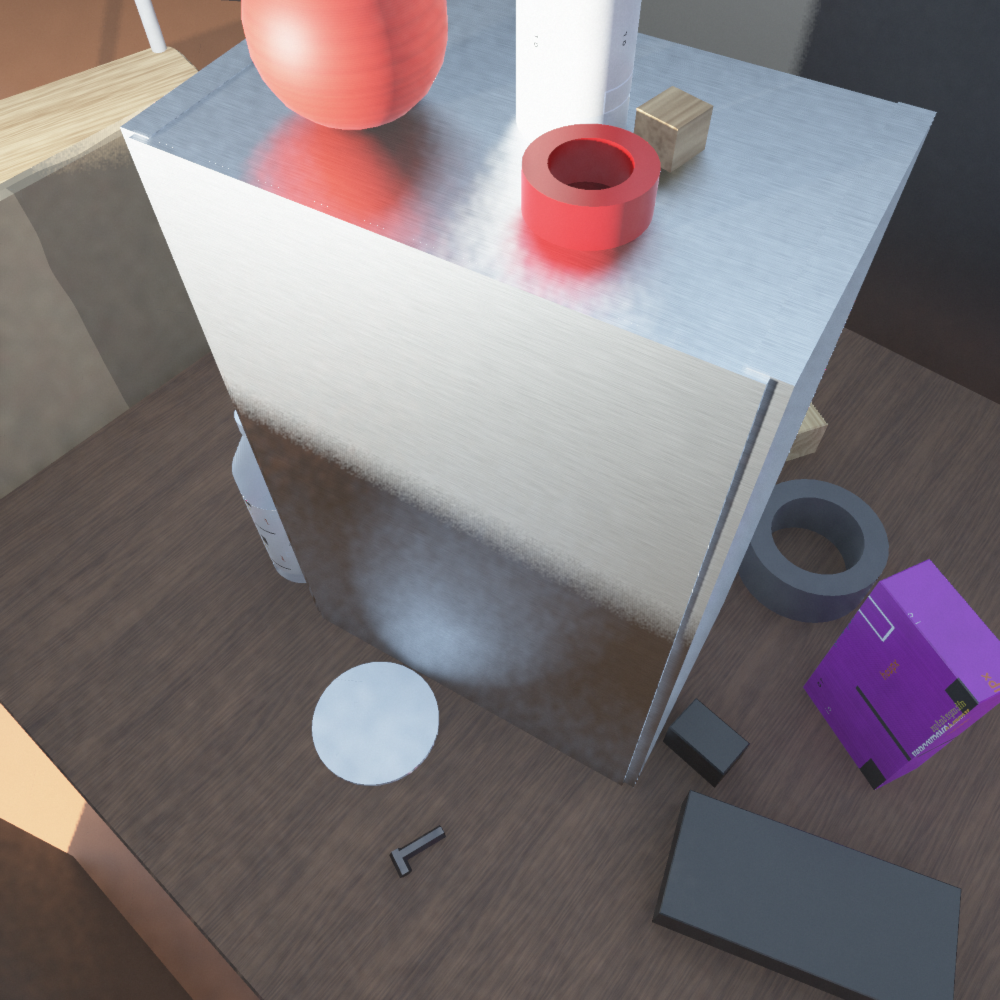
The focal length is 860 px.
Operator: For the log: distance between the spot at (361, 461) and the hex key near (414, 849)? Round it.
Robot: ~31 cm.
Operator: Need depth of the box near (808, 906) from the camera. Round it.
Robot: ~56 cm.
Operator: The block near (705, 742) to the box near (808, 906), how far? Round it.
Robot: ~12 cm.
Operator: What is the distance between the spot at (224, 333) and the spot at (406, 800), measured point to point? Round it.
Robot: ~38 cm.
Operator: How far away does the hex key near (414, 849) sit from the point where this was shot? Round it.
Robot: ~61 cm.
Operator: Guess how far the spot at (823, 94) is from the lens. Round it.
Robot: ~37 cm.
